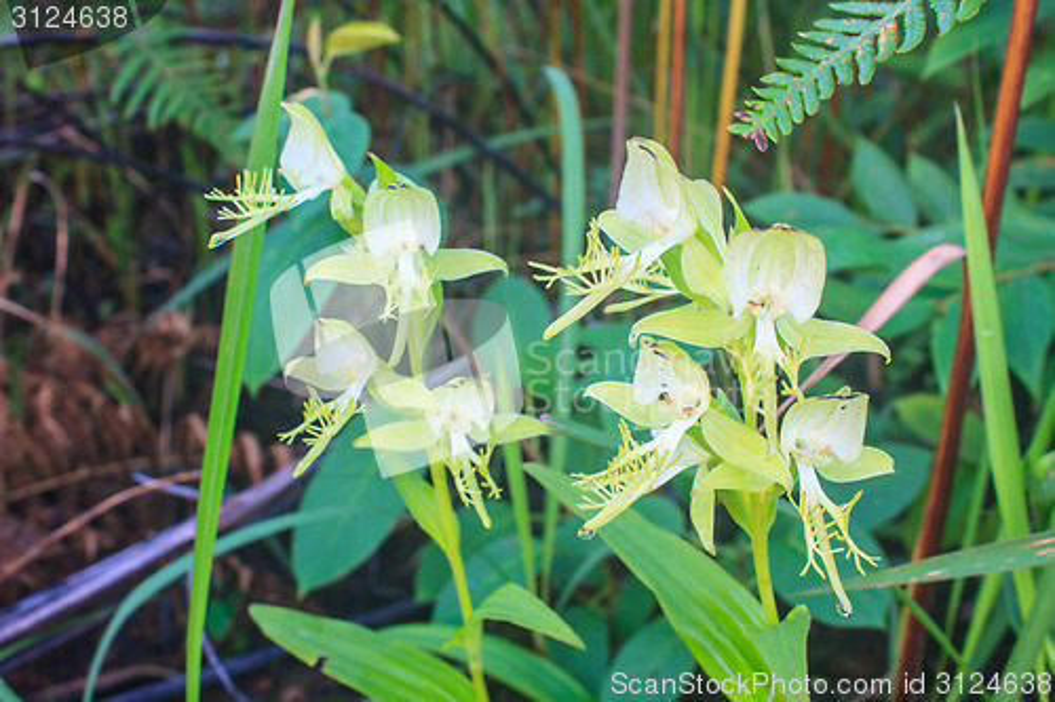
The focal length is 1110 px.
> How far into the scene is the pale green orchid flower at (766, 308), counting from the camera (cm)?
About 17.7 cm.
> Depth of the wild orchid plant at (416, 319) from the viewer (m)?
About 0.202 m.
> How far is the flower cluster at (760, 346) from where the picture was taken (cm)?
About 17.7 cm.
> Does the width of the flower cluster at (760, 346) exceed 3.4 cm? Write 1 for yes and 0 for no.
1
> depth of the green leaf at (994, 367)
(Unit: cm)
About 22.2 cm.
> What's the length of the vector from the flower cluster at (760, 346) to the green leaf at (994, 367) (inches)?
About 2.8 in.
